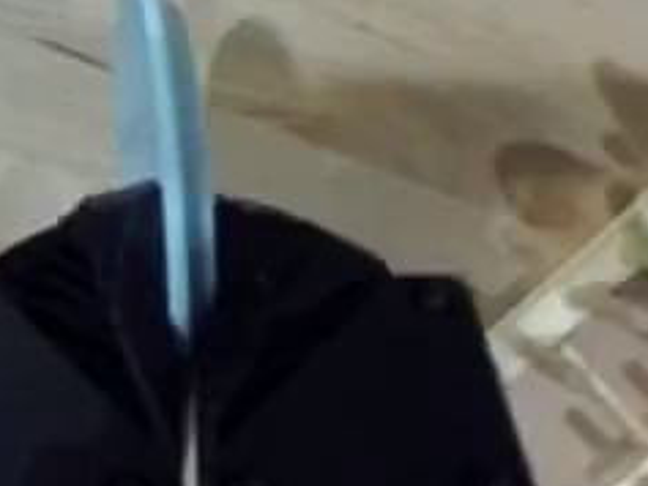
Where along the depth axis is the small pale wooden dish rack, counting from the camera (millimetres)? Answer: 398
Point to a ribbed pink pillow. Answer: not in frame
